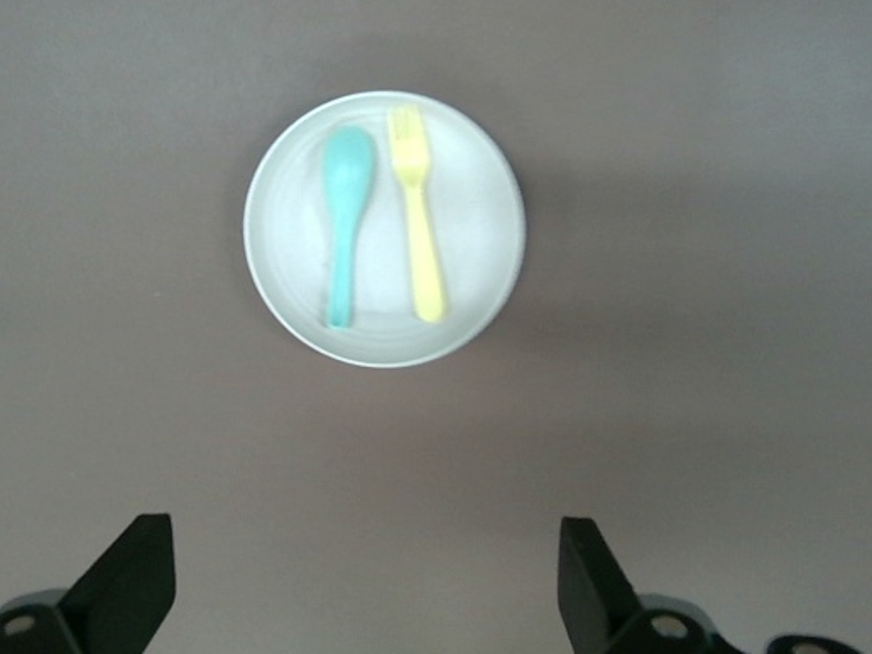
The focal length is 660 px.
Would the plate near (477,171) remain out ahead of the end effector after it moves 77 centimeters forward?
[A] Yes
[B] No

B

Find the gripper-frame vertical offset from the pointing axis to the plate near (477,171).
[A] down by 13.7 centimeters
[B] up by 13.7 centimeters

B

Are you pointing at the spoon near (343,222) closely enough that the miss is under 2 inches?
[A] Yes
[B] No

B

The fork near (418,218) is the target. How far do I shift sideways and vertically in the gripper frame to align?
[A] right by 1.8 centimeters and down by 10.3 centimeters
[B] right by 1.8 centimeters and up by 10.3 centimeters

B

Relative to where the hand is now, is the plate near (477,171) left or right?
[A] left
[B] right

B

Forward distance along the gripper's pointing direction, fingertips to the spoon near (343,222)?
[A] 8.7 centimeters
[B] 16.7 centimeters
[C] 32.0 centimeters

C

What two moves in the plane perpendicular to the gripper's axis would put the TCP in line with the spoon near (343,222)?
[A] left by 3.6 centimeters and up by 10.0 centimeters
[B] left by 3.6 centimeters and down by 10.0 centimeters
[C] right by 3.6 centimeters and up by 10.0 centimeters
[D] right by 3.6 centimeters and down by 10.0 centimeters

A

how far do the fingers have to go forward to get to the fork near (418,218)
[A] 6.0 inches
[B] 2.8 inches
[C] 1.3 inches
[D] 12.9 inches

D

